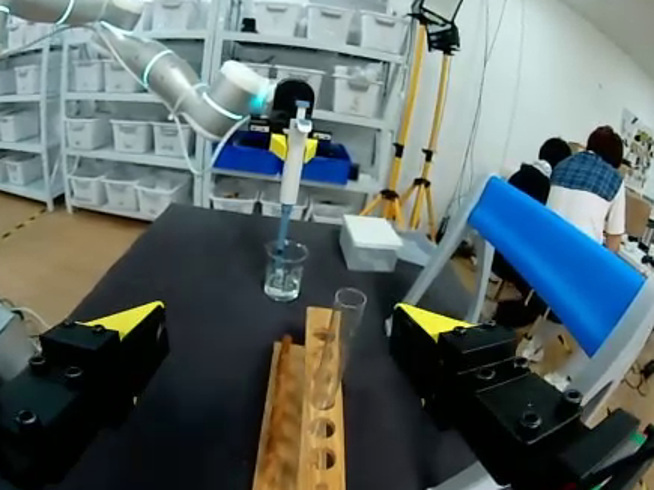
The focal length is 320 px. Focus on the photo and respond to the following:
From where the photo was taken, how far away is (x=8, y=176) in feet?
5.718

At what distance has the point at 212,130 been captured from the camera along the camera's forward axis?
59.8cm

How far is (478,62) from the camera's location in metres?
2.090

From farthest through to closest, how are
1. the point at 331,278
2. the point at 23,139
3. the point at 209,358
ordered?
1. the point at 23,139
2. the point at 331,278
3. the point at 209,358

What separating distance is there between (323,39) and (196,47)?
1006mm

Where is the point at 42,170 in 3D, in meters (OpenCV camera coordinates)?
(-2.607, -0.589, 2.000)

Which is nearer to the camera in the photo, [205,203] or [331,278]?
[331,278]

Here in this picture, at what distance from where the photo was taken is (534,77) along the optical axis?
2167 millimetres

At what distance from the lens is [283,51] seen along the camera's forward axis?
74.83 inches

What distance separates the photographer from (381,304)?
54.7 cm

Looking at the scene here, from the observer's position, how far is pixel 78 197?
184.1 centimetres

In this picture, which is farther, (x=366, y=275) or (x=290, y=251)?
(x=366, y=275)

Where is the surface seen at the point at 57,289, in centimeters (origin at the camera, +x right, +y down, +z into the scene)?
(-141.7, 30.8, 124.8)

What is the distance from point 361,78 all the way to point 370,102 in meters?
0.191

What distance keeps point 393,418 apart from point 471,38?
271.4cm

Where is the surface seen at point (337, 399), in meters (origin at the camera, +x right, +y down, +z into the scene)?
(0.014, 0.142, 0.267)

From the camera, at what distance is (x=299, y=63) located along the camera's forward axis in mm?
1942

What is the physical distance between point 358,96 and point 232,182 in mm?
1072

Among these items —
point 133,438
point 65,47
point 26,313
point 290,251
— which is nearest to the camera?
point 133,438

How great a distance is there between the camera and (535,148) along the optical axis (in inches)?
97.61

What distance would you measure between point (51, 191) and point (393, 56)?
276.3 cm

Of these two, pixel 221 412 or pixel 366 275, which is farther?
pixel 366 275

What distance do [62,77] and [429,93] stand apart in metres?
2.784
